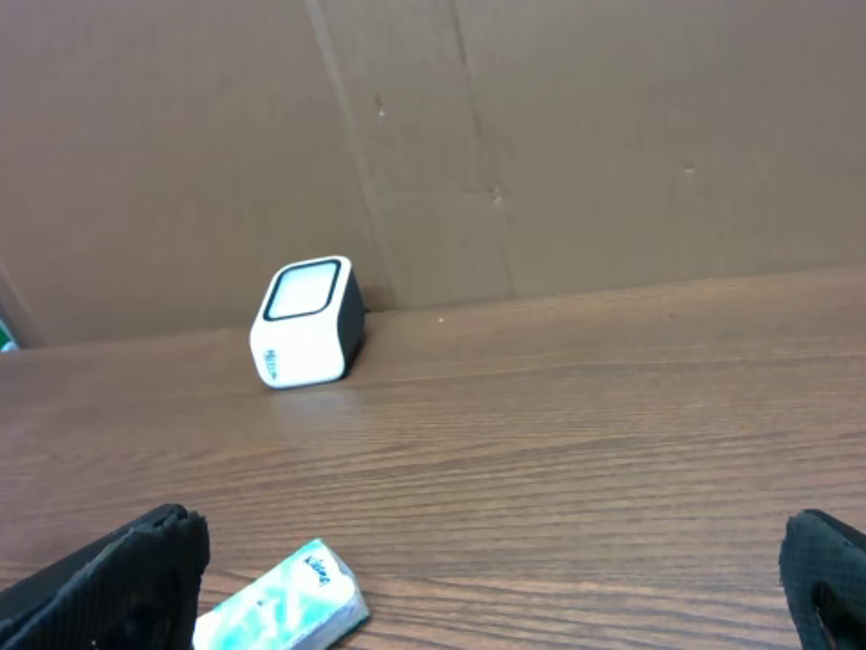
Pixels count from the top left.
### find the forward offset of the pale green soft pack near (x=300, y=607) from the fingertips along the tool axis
13.4 cm from the fingertips.

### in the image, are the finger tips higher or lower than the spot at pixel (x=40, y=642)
The finger tips are higher in the image.

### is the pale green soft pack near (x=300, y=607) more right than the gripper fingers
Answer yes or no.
No.

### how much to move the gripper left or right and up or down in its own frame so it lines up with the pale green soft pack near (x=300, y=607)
It's 10.4 cm left and 18.0 cm down.

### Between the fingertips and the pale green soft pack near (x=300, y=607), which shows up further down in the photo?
The pale green soft pack near (x=300, y=607) is further down in the photo.

